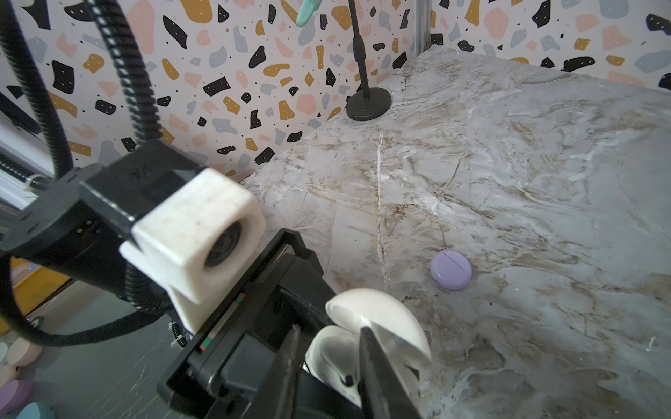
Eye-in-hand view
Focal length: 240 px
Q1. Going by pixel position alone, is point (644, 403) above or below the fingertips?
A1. In the photo, point (644, 403) is below the fingertips.

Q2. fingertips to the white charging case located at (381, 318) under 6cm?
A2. yes

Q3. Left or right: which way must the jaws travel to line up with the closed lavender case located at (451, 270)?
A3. The lateral correction needed for the closed lavender case located at (451, 270) is to the right.

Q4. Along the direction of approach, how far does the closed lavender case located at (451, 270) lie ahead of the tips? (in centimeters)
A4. To be level with the closed lavender case located at (451, 270), the gripper must still advance 17.7cm.

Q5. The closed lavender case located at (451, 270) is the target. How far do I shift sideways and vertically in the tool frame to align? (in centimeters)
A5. The sideways and vertical offset from the gripper's axis to the closed lavender case located at (451, 270) is 16.1cm right and 12.1cm down.

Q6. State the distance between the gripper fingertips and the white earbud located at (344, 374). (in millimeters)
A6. From the fingertips, the distance to the white earbud located at (344, 374) comes to 16mm.

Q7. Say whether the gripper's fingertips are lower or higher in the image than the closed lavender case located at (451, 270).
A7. The gripper's fingertips are lower in the image.

